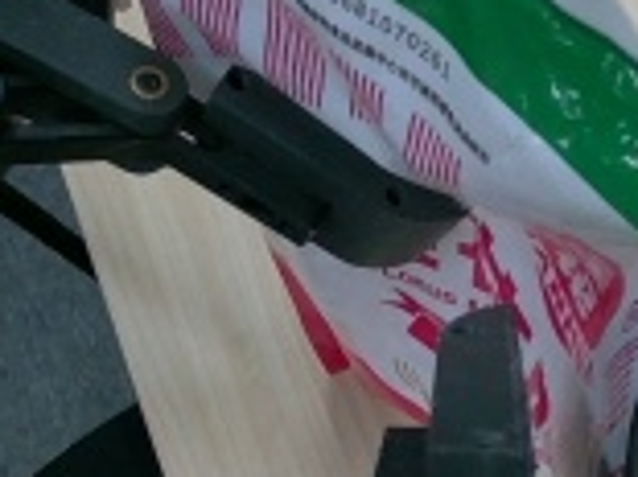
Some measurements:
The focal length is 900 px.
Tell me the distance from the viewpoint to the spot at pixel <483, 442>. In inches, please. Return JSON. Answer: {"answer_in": 2.9}
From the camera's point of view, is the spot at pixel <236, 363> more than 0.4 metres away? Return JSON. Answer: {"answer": false}
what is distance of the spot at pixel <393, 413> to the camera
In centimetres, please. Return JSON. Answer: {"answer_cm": 26.6}
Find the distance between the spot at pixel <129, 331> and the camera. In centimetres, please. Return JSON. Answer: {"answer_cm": 31.6}
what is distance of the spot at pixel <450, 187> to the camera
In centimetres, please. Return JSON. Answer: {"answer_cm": 11.7}
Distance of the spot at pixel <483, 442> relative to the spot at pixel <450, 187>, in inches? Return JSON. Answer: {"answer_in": 1.9}
